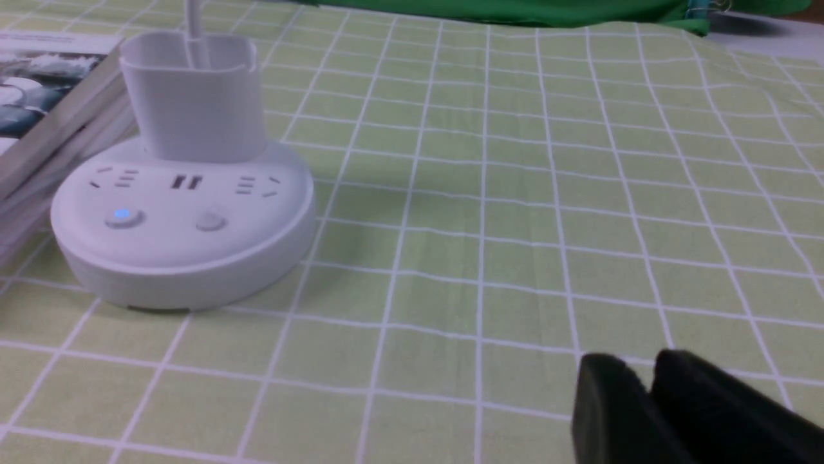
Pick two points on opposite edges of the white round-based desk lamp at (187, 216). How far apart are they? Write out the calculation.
Real span ≈ 13.8 cm
Endpoints: (118, 59), (227, 304)
Span in the image = sqrt((227 - 118)^2 + (304 - 59)^2) = 268 px
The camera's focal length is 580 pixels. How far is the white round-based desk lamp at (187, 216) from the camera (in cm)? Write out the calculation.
Distance from the camera = focal length * real span / span in the image = 580 * 13.8 / 268 = 29.9 cm
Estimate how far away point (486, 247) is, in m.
0.342
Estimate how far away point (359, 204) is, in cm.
36.5
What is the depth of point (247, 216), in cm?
30.2
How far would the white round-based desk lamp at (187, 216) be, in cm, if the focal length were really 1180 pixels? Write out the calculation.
Distance from the camera = focal length * real span / span in the image = 1180 * 13.8 / 268 = 60.8 cm
